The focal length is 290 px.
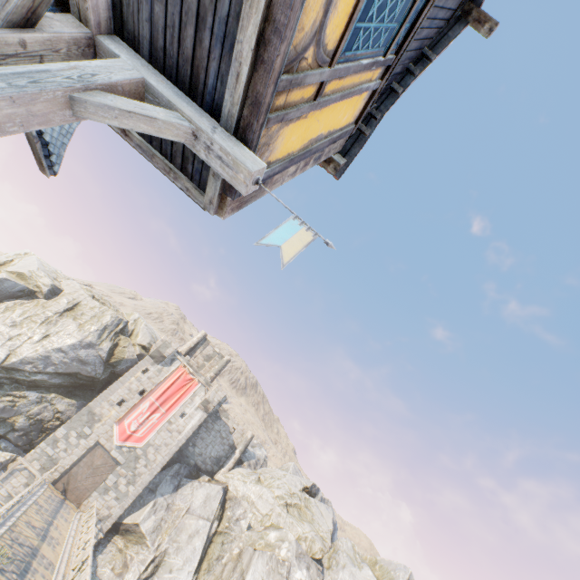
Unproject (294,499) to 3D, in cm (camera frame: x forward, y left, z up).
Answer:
(3170, -45, -2294)

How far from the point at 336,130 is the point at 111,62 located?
9.32 feet

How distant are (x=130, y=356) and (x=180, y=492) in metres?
14.6

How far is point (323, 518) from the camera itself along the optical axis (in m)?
31.5

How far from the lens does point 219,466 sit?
3269 cm

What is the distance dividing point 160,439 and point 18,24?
108 feet

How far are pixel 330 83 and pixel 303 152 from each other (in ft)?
2.64

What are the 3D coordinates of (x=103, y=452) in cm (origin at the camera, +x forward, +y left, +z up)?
(2602, 1671, -1459)

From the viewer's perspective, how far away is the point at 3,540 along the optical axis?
1191 cm

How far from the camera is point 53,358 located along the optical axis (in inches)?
1039

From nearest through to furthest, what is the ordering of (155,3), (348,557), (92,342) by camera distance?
(155,3)
(348,557)
(92,342)

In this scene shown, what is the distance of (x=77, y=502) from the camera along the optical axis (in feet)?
78.7

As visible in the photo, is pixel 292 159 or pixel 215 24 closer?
pixel 215 24

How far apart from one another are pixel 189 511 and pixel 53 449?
13.3m

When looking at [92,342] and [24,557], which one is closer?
[24,557]

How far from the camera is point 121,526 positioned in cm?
2494

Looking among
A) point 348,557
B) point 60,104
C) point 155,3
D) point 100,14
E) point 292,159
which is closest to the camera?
point 60,104

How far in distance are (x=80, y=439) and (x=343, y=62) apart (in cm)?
3317

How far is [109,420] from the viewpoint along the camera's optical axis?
88.2ft

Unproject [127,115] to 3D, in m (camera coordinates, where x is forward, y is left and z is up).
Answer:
(2.21, 1.24, 1.33)

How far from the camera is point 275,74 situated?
6.82 feet

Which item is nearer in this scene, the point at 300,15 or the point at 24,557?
the point at 300,15

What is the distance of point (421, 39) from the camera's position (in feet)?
15.5
